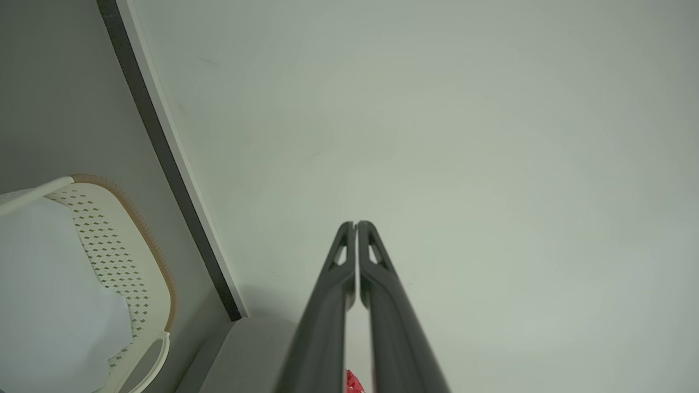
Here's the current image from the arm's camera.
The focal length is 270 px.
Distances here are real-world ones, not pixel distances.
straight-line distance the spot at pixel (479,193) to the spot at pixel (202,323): 32.6 in
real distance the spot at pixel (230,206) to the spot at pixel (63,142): 13.1 in
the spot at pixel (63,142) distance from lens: 16.4 in
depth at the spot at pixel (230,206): 26.9 in
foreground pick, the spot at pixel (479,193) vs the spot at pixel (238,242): the spot at pixel (479,193)
